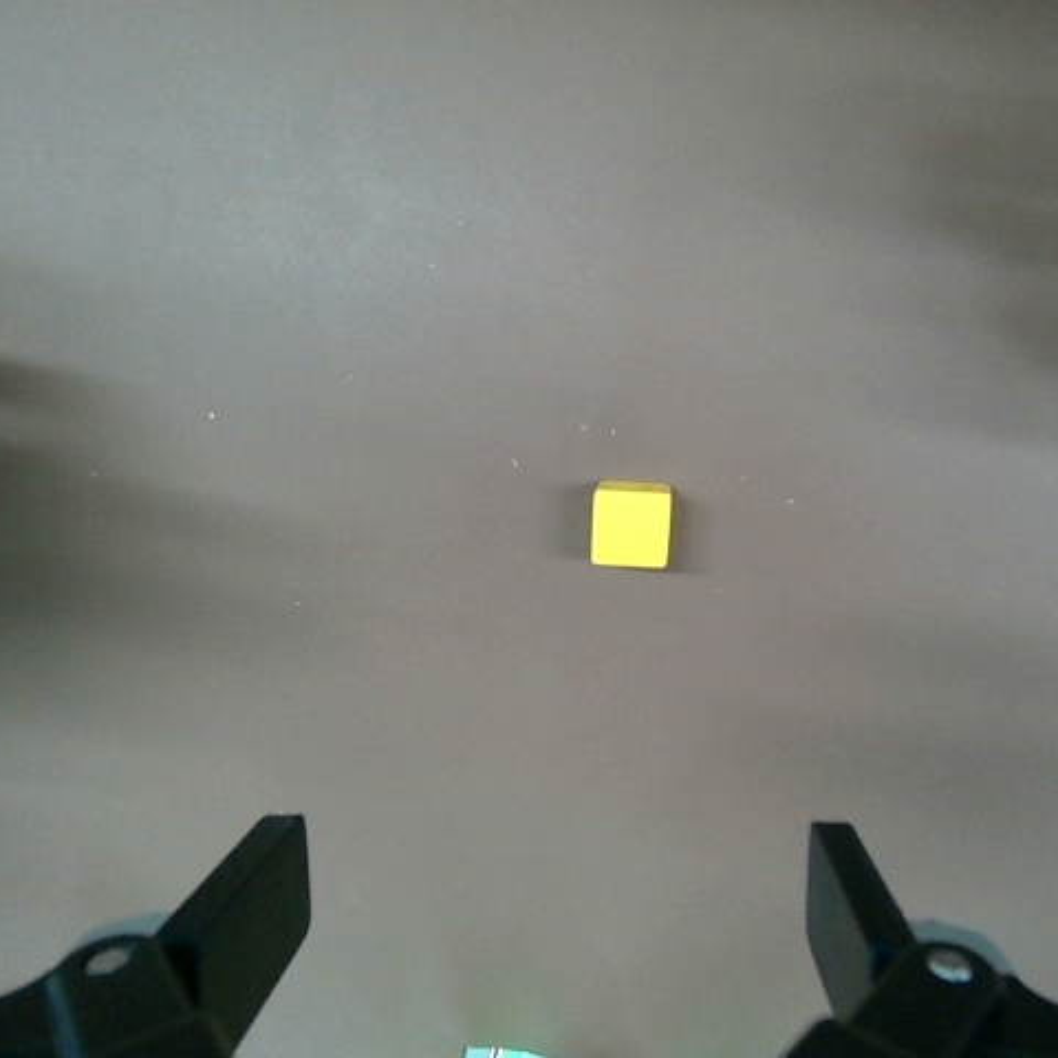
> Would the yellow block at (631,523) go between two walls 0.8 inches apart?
Nope.
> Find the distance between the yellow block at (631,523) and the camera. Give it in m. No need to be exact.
The depth is 0.55 meters.
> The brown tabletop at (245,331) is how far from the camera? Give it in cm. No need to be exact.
Depth: 59 centimeters.
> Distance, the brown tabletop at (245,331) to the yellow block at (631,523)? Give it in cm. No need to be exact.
That's roughly 30 centimeters.
